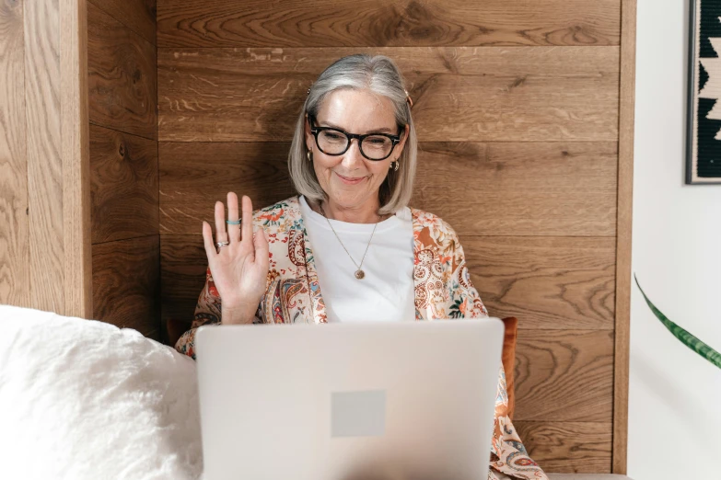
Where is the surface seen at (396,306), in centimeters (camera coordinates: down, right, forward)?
(17, 9, 145)

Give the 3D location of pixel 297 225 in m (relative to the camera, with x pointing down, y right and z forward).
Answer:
(-0.04, -0.16, 1.48)

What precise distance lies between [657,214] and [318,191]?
1.05 m

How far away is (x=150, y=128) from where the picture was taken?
159 centimetres

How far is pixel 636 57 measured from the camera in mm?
1750

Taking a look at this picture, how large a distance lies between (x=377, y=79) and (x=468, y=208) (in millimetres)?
485

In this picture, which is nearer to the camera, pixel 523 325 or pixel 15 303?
pixel 15 303

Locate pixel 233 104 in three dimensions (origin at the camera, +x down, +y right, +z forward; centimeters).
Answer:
(-39, -36, 163)

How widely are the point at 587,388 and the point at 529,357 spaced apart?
197 millimetres

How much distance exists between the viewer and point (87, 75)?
1.15 m

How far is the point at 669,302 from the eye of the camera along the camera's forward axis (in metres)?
1.78

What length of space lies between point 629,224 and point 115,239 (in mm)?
1384

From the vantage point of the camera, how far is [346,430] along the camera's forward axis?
75 centimetres

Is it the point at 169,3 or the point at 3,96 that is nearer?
the point at 3,96

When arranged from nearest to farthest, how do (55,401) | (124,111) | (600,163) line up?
(55,401)
(124,111)
(600,163)

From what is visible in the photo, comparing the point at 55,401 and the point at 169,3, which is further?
the point at 169,3

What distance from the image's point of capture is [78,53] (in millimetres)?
1112

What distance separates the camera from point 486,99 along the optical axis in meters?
1.64

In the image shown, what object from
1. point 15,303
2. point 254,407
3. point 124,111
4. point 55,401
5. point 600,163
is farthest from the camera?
point 600,163

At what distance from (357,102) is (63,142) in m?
0.64

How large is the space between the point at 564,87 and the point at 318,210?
79 cm

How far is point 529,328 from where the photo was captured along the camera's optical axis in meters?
1.68

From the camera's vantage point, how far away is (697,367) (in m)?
1.79
